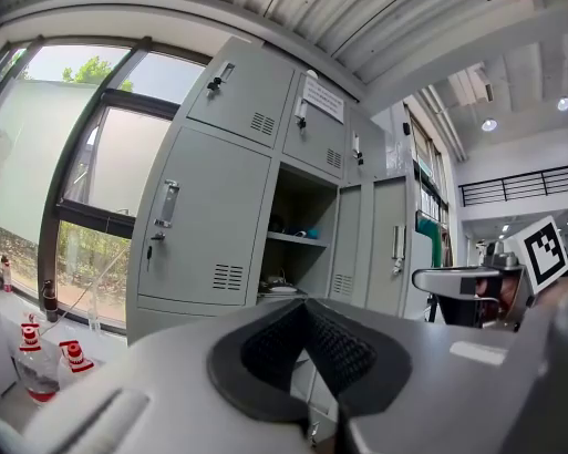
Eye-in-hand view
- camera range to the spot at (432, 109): 300.0 cm
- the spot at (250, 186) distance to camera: 44.4 cm
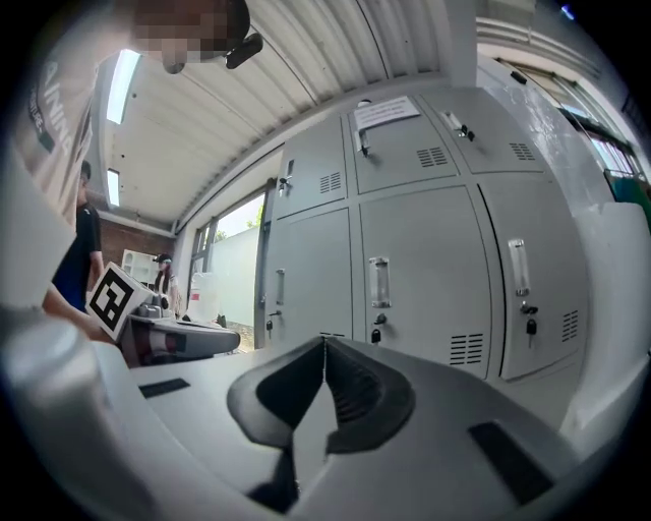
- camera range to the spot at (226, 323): 180.0 cm
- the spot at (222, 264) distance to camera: 212.9 cm
